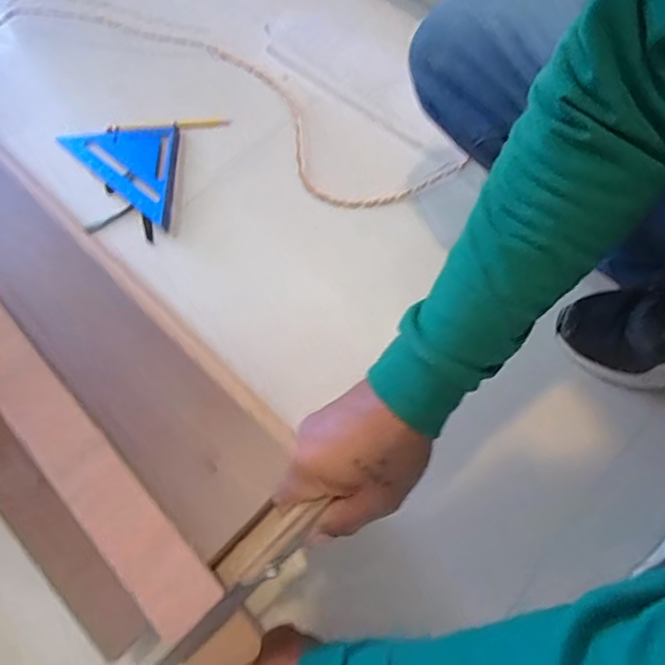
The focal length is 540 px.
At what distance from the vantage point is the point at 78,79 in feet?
2.708

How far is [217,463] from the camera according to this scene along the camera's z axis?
20.69 inches

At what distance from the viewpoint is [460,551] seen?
1.800 ft

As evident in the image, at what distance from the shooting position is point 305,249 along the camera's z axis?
728 mm

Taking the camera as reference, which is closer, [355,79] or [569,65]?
[569,65]

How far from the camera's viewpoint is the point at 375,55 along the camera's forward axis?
2.594 ft

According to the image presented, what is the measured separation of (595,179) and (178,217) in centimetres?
54.8

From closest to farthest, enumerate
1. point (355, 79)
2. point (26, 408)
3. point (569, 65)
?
1. point (569, 65)
2. point (26, 408)
3. point (355, 79)

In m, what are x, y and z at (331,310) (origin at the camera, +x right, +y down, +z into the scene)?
(-0.002, -0.029, 0.720)

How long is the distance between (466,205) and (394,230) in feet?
0.345

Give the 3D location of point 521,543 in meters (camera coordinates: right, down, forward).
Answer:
(0.191, 0.213, 0.552)

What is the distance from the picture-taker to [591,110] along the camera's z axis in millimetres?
284

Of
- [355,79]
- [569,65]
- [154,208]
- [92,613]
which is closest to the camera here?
[569,65]

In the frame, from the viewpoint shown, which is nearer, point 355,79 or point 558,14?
point 558,14

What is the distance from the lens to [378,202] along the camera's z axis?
71.1 cm

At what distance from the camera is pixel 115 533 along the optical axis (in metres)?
0.458

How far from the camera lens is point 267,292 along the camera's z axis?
708mm

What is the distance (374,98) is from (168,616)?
2.243ft

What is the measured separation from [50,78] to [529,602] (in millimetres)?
940

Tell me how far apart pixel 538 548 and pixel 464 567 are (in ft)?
0.256

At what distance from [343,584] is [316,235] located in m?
0.427

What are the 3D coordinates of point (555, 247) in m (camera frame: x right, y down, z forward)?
(0.127, -0.048, 0.310)
